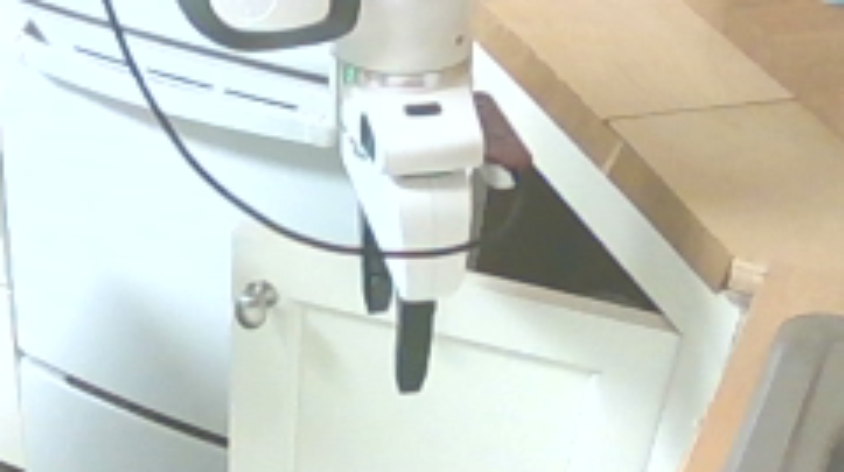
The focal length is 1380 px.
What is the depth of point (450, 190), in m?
0.796
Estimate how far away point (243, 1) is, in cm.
77.2
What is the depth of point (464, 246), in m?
0.808
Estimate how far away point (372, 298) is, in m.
0.985
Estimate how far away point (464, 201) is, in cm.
79.8
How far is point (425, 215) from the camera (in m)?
0.796
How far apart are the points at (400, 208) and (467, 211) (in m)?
0.039
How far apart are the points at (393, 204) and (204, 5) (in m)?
0.155
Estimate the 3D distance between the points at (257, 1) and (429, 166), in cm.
13.3
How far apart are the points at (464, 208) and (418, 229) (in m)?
0.029
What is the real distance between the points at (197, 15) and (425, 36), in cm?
13.1
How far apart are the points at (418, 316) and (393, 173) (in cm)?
12.3
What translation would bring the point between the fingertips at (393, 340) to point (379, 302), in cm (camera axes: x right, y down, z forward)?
-0.8, -2.8, 2.9
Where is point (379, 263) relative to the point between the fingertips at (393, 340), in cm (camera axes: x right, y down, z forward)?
-0.9, -5.4, 1.1
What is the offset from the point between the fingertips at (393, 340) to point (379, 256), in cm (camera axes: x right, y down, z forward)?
-0.9, -5.9, 0.8
